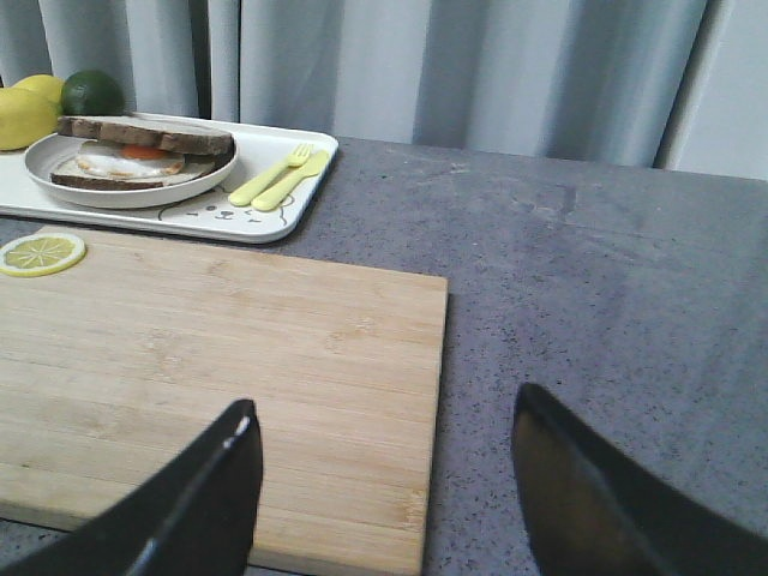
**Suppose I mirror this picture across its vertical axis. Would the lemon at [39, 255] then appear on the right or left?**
Right

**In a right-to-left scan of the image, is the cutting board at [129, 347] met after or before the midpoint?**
After

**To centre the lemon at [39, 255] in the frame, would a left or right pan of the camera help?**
Left

